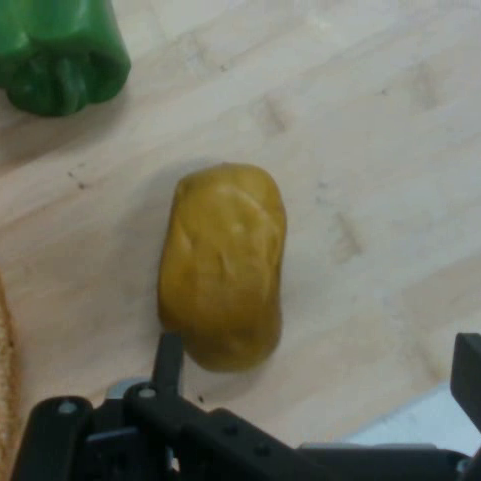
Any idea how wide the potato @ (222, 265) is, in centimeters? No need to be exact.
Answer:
Best guess: 5 centimeters.
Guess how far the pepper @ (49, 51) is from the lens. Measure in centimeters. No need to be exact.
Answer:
The depth is 26 centimeters.
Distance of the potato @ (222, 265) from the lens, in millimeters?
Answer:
I'd say 250 millimeters.
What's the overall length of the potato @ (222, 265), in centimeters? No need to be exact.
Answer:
Estimated 9 centimeters.
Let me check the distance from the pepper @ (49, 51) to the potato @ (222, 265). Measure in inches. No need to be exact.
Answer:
5 inches
